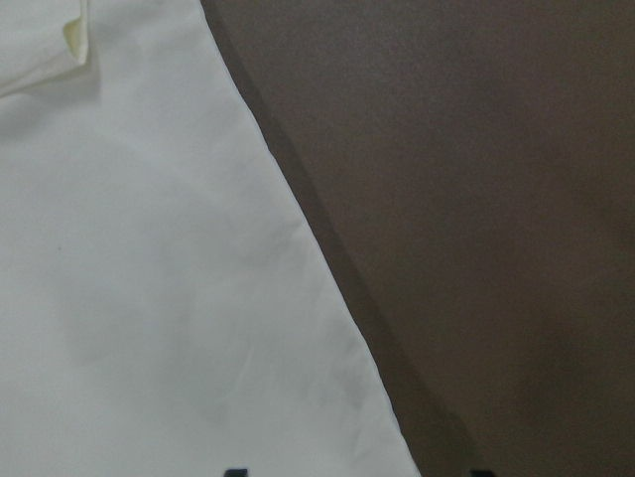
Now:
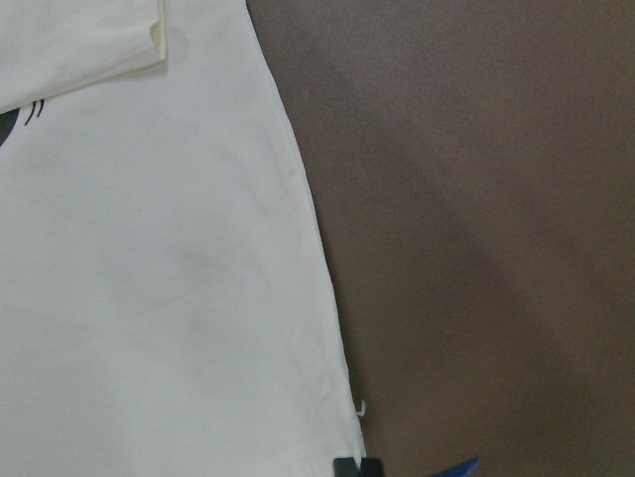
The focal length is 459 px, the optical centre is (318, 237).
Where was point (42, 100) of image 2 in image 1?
out of view
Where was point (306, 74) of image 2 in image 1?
[267, 90]
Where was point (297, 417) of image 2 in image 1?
out of view
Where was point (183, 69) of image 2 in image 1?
[111, 80]
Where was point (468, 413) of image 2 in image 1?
out of view
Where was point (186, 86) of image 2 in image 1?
[114, 103]
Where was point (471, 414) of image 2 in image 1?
out of view
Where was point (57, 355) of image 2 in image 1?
out of view
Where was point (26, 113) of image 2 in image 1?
out of view
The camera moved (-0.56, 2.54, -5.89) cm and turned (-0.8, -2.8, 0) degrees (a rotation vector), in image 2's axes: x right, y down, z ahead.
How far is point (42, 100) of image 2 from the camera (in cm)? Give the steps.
Match in image 1: out of view, so can't triangulate
Estimated depth ≈ 31.1 cm
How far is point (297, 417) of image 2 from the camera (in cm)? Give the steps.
Match in image 1: out of view, so can't triangulate
Estimated depth ≈ 23.3 cm
